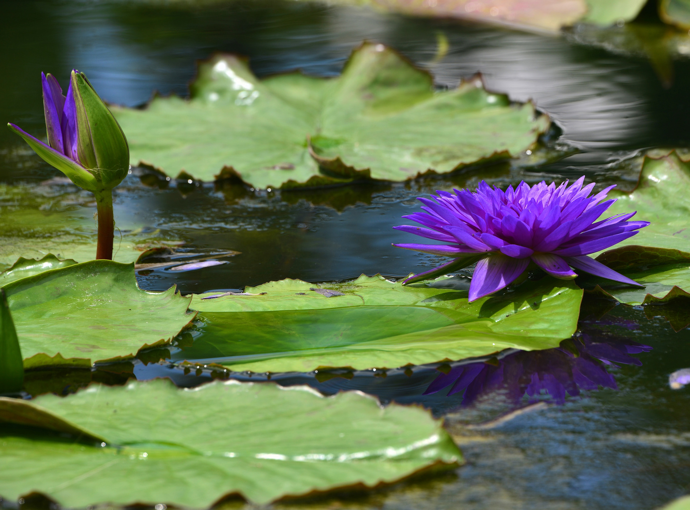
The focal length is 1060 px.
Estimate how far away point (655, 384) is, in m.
0.459
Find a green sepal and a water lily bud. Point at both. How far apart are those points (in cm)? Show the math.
Green sepal: pixel (102, 134), depth ≈ 50.8 cm
Water lily bud: pixel (81, 135), depth ≈ 50.8 cm
Gap in the image plane ≈ 1.0 cm
Depth gap = 50.8 - 50.8 = 0.0 cm
Distance = sqrt(gap in the image plane^2 + depth gap^2) = sqrt(1.0^2 + 0.0^2) = 1.0 cm
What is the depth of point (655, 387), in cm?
45.7
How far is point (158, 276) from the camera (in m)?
0.589
